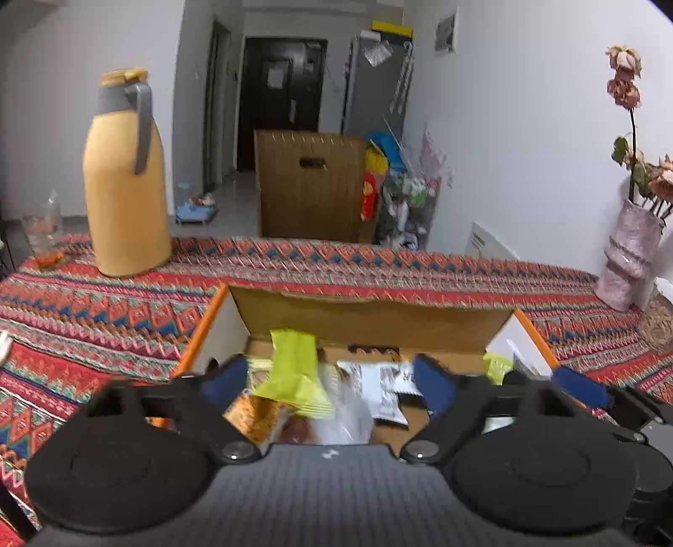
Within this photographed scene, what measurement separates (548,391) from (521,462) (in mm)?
47

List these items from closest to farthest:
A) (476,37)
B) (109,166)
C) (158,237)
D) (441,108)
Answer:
(109,166), (158,237), (476,37), (441,108)

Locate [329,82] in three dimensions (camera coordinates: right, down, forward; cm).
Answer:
(-3.7, -280.8, 381.0)

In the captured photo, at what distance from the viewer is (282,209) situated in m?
1.028

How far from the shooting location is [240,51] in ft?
11.271

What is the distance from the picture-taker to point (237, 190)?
137.60 inches

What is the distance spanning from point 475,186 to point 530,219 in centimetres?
48.3

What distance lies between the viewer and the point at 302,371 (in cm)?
21.7

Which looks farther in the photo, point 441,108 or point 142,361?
point 441,108

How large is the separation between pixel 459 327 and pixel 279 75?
4593 millimetres

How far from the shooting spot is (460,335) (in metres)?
0.334

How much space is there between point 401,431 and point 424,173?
2.157 meters

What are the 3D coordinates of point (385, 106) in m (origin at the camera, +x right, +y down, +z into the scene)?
(0.496, -1.601, 2.535)

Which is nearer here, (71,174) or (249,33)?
(71,174)

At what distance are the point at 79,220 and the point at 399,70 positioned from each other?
131.99 inches

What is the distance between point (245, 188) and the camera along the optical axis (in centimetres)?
362.3

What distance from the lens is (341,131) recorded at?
2756 millimetres

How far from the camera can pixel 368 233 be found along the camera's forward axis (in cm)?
189.0

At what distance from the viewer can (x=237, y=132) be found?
4087 mm

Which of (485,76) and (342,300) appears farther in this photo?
(485,76)

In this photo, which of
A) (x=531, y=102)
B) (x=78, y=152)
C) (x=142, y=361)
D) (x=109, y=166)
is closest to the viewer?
(x=142, y=361)

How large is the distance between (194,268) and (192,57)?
275.6cm

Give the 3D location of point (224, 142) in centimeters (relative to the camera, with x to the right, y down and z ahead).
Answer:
(-139.9, -181.1, 367.2)
